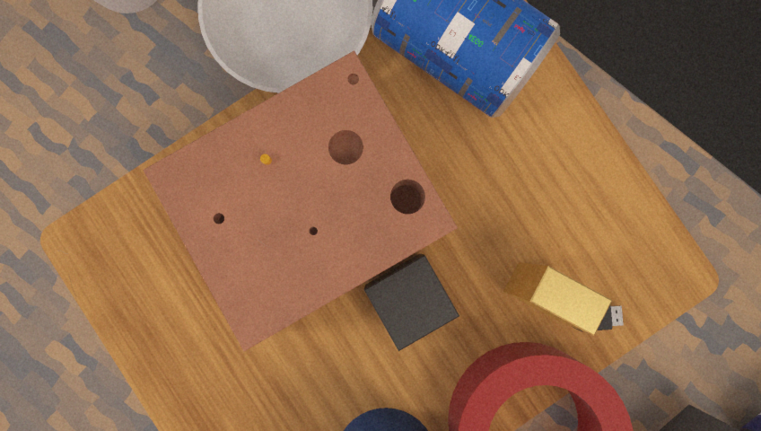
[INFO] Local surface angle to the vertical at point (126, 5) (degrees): 7°
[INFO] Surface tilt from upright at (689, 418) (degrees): 0°
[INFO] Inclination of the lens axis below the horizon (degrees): 87°
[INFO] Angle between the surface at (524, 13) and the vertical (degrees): 59°
